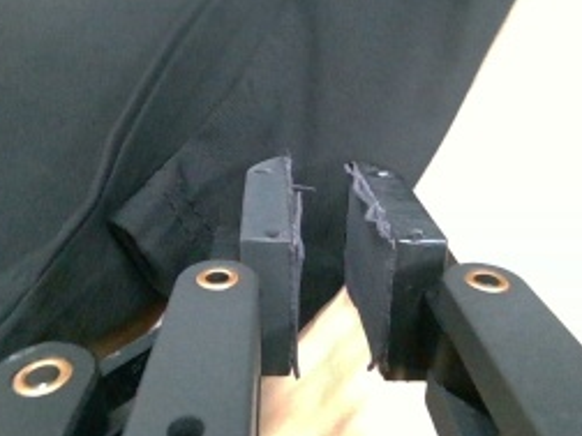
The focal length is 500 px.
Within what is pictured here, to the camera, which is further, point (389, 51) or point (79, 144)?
point (389, 51)

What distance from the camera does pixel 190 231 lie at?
10.7 cm

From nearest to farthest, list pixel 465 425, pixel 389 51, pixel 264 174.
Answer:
pixel 465 425, pixel 264 174, pixel 389 51

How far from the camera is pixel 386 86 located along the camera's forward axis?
14.7 centimetres

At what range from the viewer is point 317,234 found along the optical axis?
0.383 feet

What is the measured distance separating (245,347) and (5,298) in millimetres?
59

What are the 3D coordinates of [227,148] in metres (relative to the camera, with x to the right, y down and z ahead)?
(-0.015, -0.017, 0.120)

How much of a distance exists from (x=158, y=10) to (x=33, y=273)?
7.3cm

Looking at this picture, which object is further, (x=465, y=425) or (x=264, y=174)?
(x=264, y=174)

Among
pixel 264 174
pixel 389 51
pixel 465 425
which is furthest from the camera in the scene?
pixel 389 51

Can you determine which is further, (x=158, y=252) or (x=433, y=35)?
(x=433, y=35)

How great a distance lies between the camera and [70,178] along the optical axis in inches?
4.09

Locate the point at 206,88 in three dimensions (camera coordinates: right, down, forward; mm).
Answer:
(-21, -33, 125)

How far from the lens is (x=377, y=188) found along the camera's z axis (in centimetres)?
9.3

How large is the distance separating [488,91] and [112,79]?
0.112 m

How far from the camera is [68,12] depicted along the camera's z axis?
4.62 inches

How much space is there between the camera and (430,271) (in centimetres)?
7.7

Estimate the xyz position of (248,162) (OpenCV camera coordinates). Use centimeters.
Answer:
(-1.1, -1.4, 12.1)

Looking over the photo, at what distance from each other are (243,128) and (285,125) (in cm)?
1.2

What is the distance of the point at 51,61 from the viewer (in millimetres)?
112

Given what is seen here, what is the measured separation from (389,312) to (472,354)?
1.8 centimetres

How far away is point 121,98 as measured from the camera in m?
0.114
